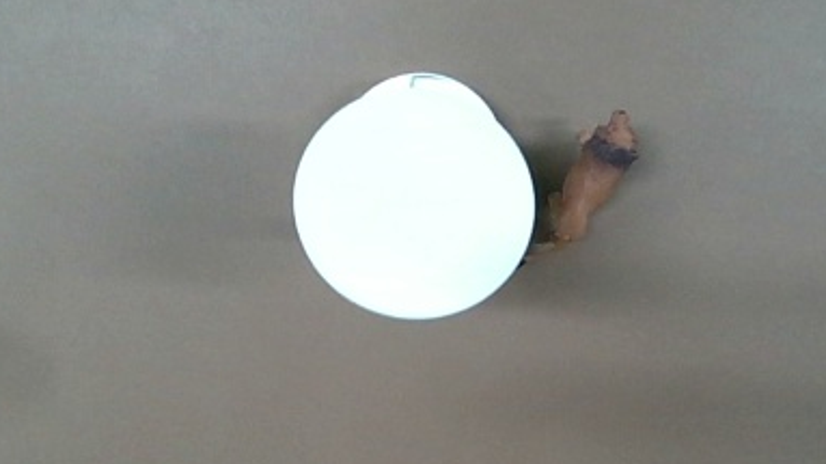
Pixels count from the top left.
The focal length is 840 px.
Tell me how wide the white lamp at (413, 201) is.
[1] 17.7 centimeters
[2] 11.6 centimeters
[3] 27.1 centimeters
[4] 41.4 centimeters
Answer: [2]
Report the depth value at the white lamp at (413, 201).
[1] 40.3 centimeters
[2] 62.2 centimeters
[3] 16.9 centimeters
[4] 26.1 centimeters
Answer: [1]
